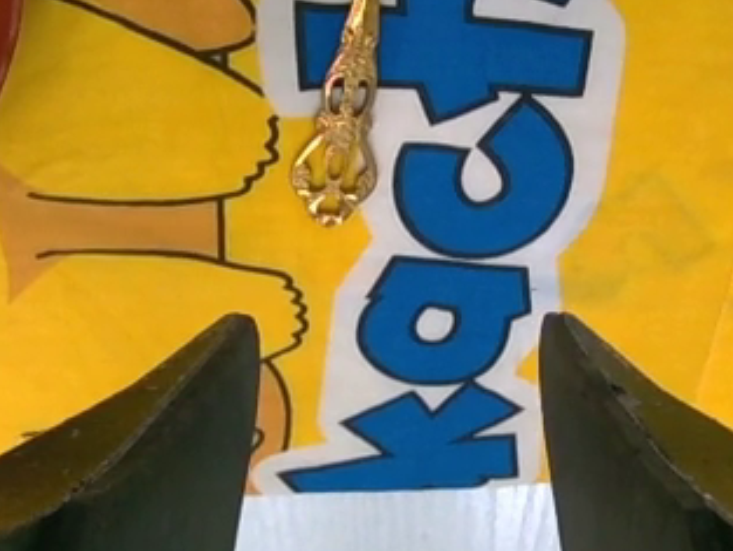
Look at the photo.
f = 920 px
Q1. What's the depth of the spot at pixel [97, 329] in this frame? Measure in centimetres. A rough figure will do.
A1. 25 cm

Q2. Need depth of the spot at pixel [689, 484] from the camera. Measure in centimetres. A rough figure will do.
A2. 8 cm

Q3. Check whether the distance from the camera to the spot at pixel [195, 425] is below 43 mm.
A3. nope

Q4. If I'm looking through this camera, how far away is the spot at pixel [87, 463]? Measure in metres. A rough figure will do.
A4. 0.09 m

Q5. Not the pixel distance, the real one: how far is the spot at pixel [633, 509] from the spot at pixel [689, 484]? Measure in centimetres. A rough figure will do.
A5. 1 cm

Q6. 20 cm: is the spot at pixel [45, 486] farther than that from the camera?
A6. nope

